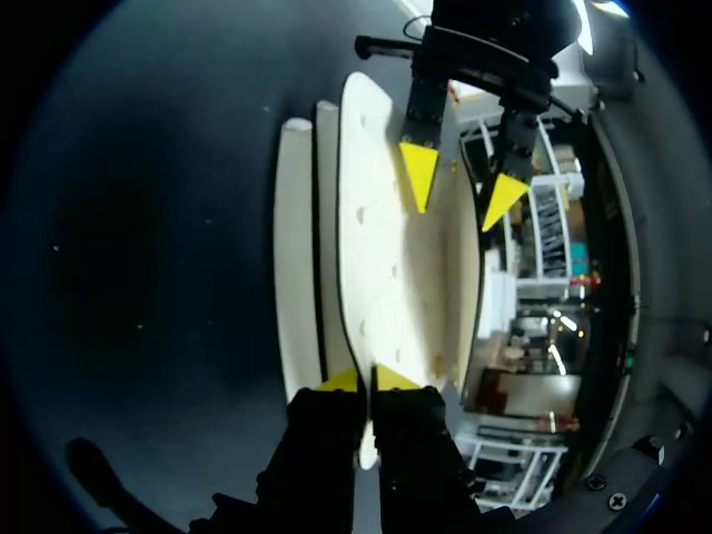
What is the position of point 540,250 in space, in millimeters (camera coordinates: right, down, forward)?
(1874, -274, 2014)

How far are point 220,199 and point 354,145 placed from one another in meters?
0.067

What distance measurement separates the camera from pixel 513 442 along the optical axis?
76.99 inches

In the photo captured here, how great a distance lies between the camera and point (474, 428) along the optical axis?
2.437 metres

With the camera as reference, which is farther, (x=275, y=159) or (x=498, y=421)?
(x=498, y=421)

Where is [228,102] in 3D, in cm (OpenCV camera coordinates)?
(-7.5, -9.6, 8.8)

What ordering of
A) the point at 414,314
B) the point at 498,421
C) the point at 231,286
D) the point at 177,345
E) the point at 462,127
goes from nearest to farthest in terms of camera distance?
the point at 177,345, the point at 231,286, the point at 414,314, the point at 498,421, the point at 462,127

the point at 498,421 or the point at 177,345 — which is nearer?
the point at 177,345

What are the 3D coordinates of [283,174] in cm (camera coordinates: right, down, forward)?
(-4.6, -5.8, 11.9)

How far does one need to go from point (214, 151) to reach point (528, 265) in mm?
2895

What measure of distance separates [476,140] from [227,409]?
3.996m

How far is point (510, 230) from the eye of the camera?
2286mm

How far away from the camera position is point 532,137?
9.7cm

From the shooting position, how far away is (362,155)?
95mm

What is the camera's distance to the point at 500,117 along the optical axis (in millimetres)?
2365

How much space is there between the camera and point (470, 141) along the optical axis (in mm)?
3002

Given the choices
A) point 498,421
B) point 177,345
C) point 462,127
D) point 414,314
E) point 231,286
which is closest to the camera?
point 177,345

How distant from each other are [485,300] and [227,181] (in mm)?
1690

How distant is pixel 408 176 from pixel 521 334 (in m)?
4.830

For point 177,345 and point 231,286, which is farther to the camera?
point 231,286

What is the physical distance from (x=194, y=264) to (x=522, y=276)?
2.890 meters

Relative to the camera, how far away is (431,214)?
151 mm

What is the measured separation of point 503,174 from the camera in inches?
4.39
